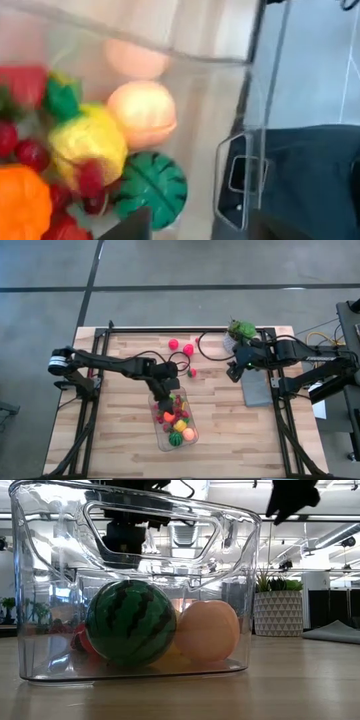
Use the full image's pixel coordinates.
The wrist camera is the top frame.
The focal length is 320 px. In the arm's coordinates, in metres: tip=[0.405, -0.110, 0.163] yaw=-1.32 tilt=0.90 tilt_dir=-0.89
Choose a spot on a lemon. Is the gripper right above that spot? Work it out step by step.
Lemon: pixel (87, 141)
Spot straight below the gripper: (38, 197)
Gap right in the picture ≈ 0.027 m
Gap up in the picture ≈ 0.033 m
Picture right, in the arm's axes = (cos(yaw), sin(yaw)) = (cos(-1.32), sin(-1.32)) = (0.248, -0.969)
Picture up, in the arm's axes = (-sin(yaw), cos(yaw)) = (0.969, 0.248)
Move = gap right * picture right + gap up * picture up = 0.027 * (0.248, -0.969) + 0.033 * (0.969, 0.248) = (0.039, -0.018) m
Goal = tip + move = (0.405, -0.110) + (0.039, -0.018) = (0.444, -0.128) m
Length of the move = sqrt(0.039^2 + (-0.018)^2) = 0.043 m
Lined up (within 0.02 m)? 0.043 >= 0.02, so no
